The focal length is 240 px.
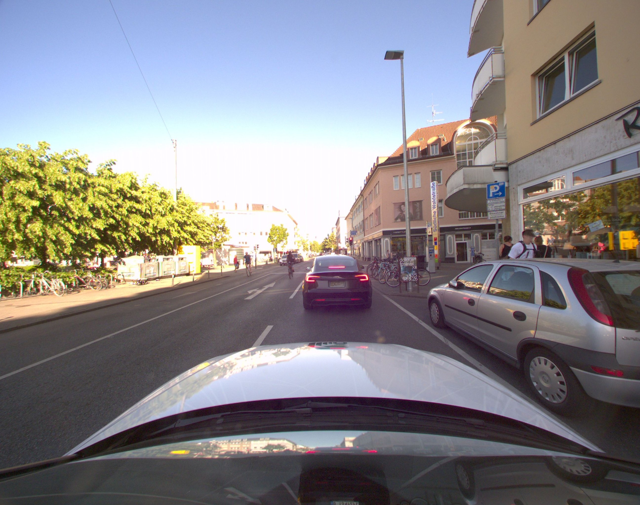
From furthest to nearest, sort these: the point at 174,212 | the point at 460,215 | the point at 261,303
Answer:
the point at 460,215, the point at 174,212, the point at 261,303

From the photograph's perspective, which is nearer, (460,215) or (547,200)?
(547,200)

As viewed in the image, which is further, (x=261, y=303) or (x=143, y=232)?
(x=143, y=232)

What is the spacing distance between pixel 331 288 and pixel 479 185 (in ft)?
22.9

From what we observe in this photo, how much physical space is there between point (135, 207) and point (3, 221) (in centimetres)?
568

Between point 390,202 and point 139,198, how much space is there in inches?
892

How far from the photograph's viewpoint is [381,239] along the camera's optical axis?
3018cm

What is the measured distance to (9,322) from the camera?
20.7 ft

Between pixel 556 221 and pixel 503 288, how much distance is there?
302 inches

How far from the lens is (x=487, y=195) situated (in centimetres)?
667

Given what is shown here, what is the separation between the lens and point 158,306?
782 centimetres

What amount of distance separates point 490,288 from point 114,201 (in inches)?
693

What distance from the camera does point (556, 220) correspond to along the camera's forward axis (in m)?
8.20

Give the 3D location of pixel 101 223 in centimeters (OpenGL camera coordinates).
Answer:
(-1125, 137, -1210)

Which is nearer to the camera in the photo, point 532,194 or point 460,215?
point 532,194

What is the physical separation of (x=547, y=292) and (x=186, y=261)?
20.8m

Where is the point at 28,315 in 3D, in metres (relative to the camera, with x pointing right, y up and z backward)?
(-8.59, -1.85, -6.95)

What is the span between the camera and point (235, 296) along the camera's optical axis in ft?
29.5

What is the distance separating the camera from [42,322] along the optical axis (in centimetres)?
652

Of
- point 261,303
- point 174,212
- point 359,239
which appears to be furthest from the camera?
point 359,239

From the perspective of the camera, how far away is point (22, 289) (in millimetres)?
10146

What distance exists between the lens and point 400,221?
87.5 ft

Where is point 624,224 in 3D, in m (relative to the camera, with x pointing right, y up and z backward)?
(7.27, 0.64, -5.80)
